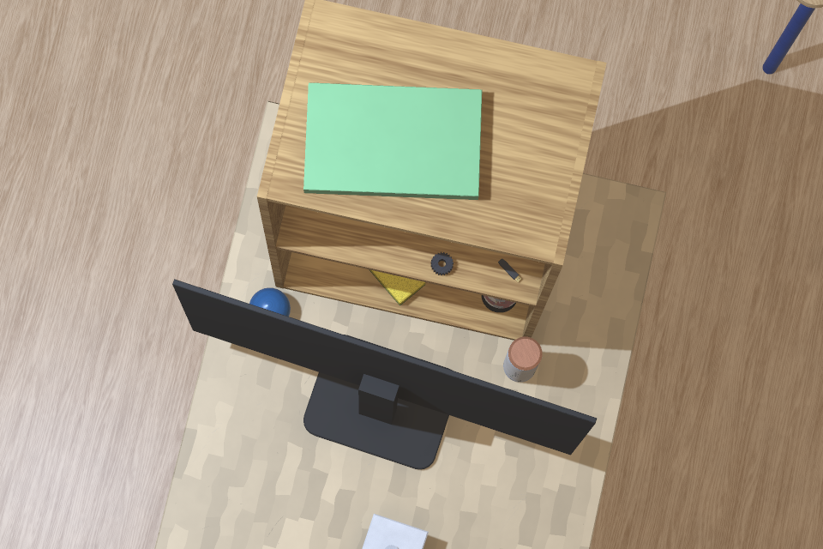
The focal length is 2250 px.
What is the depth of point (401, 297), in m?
3.591
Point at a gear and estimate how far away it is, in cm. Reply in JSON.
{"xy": [443, 258], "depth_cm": 329.7}
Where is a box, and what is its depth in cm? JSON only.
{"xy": [393, 141], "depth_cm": 299.7}
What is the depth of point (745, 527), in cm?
430.4
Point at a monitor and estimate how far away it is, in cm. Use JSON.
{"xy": [381, 384], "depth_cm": 332.0}
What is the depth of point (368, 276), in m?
3.623
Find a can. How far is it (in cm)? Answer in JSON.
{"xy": [522, 359], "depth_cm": 348.0}
